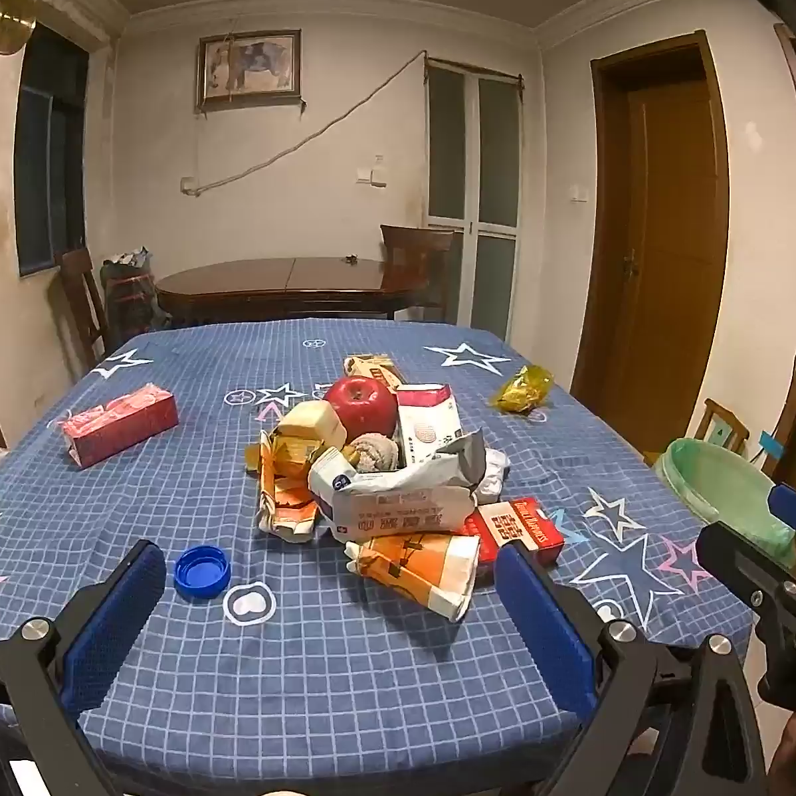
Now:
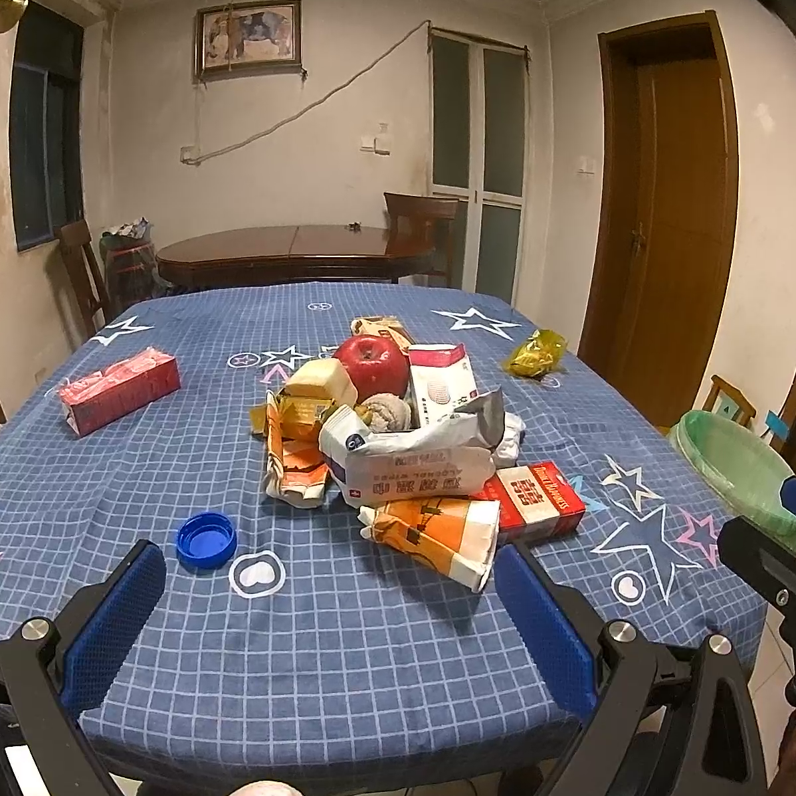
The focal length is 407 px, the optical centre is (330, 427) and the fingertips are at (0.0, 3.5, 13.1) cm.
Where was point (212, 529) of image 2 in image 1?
[207, 561]
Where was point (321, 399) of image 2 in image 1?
[311, 440]
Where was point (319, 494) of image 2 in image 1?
[308, 530]
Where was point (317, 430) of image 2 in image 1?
[307, 469]
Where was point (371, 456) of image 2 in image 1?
[356, 496]
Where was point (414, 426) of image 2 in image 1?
[400, 465]
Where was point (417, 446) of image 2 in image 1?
[400, 485]
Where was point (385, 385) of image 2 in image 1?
[373, 425]
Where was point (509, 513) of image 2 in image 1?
[488, 547]
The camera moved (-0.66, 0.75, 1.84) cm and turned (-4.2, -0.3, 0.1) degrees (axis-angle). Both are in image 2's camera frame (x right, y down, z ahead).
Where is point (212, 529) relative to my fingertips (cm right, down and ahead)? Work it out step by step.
Same point in image 1: (207, 561)
Lens distortion: small
Without the rotation = (207, 561) rotated by (4.2, 0.3, -0.1) degrees = (212, 529)
Parallax in x = 212 - 212 = 0 px, too small to triangulate
Estimated depth ≈ 27.6 cm
Right of the camera ≈ -8.4 cm
Down from the camera ≈ 7.3 cm
From the fingertips = (right, down, depth) - fingertips = (-8.4, 7.3, 27.6) - (0.0, 3.5, 13.1) = (-8.4, 3.8, 14.5) cm
Between the fingers? no
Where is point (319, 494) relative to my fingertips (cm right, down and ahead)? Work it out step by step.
Same point in image 1: (308, 530)
Lens distortion: small
Without the rotation = (308, 530) rotated by (4.2, 0.3, -0.1) degrees = (311, 499)
Parallax in x = 311 - 319 = -8 px, too small to triangulate
Estimated depth ≈ 28.5 cm
Right of the camera = (x - centre x) × depth / focal length = (319 - 330) × 28.5 / 407 = -0.8 cm
Down from the camera = (y - centre y) × depth / focal length = (494 - 427) × 28.5 / 407 = 4.7 cm
From the fingertips = (right, down, depth) - fingertips = (-0.8, 4.7, 28.5) - (0.0, 3.5, 13.1) = (-0.8, 1.2, 15.4) cm
Between the fingers? no
